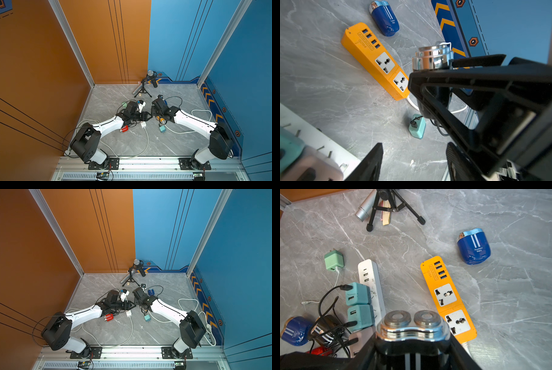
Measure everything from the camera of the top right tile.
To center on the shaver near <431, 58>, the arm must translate right.
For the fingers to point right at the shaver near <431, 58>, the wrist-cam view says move up.
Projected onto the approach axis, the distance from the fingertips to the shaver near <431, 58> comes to 2 cm.
